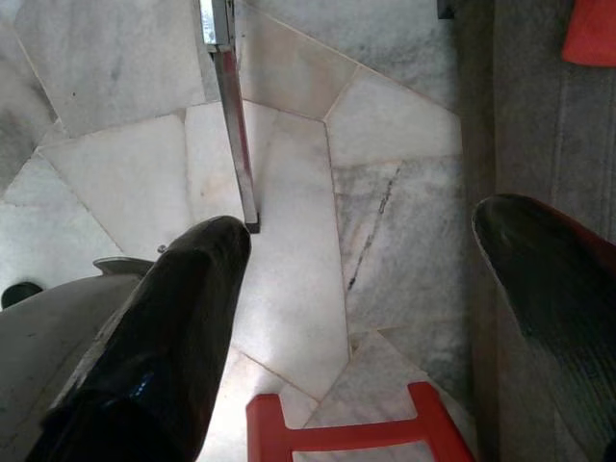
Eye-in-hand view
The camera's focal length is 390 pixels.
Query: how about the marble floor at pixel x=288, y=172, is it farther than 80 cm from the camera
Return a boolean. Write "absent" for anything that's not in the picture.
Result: false
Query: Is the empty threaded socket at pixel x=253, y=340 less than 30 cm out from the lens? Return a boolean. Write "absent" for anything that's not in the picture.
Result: absent
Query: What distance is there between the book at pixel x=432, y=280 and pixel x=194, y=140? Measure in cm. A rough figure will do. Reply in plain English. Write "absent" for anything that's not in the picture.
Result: absent
